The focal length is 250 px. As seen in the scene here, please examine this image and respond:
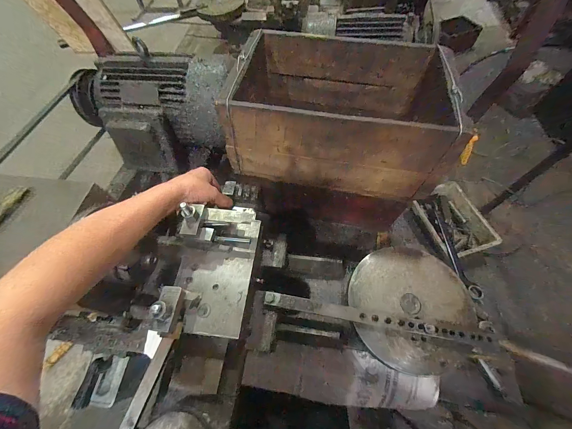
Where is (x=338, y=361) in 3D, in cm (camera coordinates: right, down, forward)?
(9.7, 27.4, 46.5)

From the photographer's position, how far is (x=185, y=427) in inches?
12.23

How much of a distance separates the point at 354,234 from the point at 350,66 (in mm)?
366

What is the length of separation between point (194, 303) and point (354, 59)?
52.8 cm

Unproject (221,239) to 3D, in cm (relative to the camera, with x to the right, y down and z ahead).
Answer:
(-10.0, 3.8, 38.7)

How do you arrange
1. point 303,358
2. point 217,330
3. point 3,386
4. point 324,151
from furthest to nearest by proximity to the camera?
point 303,358
point 324,151
point 217,330
point 3,386

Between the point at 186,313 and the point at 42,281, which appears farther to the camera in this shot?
the point at 186,313

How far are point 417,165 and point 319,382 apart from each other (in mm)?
421

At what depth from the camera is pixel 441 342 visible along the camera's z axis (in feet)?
1.185

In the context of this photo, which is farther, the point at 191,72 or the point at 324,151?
the point at 191,72

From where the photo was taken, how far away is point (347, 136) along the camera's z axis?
366 mm

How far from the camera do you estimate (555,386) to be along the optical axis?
1.279ft

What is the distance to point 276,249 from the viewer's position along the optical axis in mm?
451

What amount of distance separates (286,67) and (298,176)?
255 mm

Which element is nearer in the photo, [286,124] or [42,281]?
[42,281]

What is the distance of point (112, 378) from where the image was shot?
1.797ft

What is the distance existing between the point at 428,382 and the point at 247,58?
641 mm

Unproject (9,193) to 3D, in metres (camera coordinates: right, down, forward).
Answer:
(-0.371, -0.028, 0.334)

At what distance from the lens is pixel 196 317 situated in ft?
1.143

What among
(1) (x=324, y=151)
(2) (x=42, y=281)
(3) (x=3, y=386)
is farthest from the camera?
(1) (x=324, y=151)

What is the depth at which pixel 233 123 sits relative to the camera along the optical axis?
38.7 cm

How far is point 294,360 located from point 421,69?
1.979 feet

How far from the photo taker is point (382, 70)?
19.21 inches
